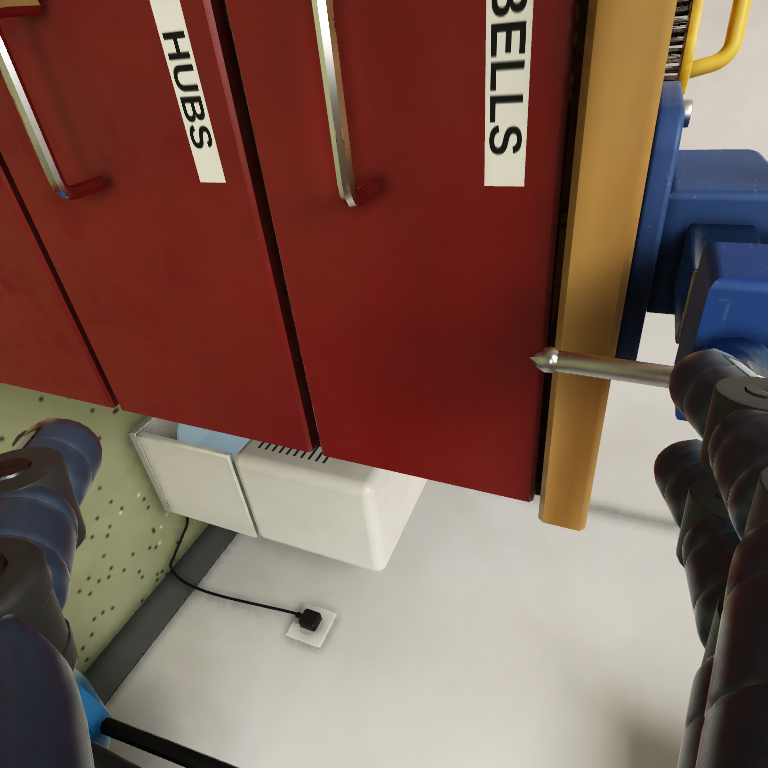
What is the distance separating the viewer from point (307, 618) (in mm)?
1140

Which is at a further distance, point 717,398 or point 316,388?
point 316,388

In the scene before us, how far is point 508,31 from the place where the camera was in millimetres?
258

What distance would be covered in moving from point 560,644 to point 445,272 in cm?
99.4

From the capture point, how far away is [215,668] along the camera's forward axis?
1104 mm

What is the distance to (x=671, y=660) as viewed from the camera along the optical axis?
3.383ft

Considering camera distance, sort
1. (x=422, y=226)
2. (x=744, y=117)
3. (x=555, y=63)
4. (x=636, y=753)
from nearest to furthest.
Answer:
(x=555, y=63) → (x=422, y=226) → (x=744, y=117) → (x=636, y=753)

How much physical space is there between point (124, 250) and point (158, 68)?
156mm

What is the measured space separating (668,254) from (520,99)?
13.6 cm

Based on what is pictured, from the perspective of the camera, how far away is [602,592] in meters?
1.161

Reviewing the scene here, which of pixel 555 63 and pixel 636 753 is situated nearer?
pixel 555 63

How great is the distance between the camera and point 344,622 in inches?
45.70

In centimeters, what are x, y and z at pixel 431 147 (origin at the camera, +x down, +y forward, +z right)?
(-13.3, 30.2, 2.7)

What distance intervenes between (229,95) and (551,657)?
3.620 ft

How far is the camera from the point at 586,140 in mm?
261

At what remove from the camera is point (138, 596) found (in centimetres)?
122.6

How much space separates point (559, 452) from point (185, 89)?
0.343 metres

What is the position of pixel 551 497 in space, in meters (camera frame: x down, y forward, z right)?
(0.084, 0.400, 0.125)

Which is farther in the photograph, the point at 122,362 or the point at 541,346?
the point at 122,362

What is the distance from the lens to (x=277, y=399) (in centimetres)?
47.7

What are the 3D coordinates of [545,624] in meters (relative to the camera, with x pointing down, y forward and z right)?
(0.498, 1.114, 0.334)

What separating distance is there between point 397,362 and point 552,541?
1040 mm

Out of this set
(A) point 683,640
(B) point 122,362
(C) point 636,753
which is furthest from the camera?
(A) point 683,640
